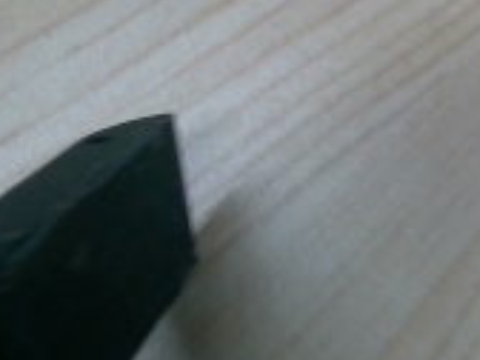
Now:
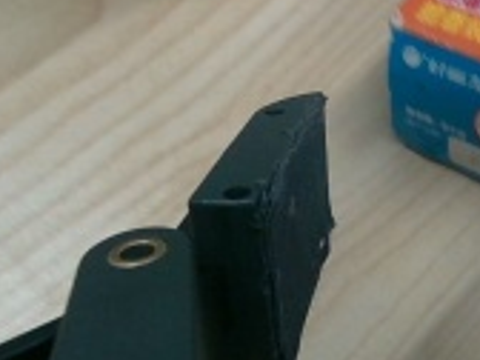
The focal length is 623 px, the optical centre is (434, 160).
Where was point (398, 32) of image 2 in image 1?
out of view
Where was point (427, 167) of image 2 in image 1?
out of view
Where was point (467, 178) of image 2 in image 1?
out of view
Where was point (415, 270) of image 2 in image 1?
out of view
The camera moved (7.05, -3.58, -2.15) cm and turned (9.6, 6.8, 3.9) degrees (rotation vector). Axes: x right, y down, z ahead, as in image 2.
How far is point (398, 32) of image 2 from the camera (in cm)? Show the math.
Match in image 1: out of view, so can't triangulate
Estimated depth: about 13.5 cm
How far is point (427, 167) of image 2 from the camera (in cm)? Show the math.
Match in image 1: out of view, so can't triangulate
Estimated depth: about 16.4 cm
